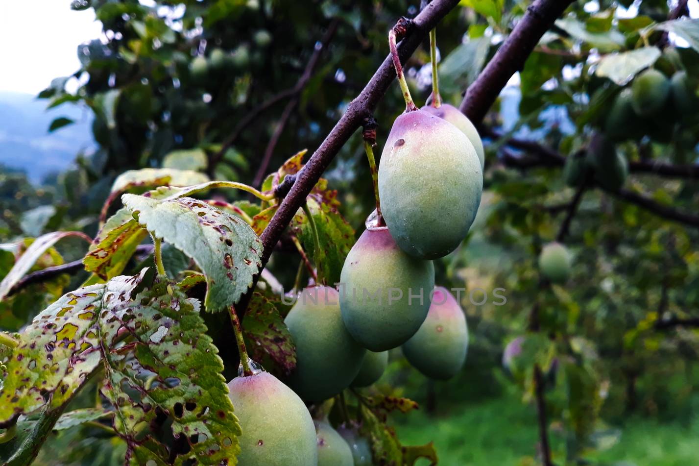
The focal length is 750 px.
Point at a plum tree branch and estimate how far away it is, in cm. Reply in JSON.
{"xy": [624, 194], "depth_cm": 53.1}
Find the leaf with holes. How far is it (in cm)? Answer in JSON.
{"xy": [171, 385], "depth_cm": 19.1}
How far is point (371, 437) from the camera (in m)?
0.26
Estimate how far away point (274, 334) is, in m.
0.22
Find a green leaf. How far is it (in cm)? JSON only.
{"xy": [204, 241], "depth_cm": 18.5}
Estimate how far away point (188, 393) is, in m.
0.19
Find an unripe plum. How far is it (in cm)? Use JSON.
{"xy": [267, 462], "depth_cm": 19.6}
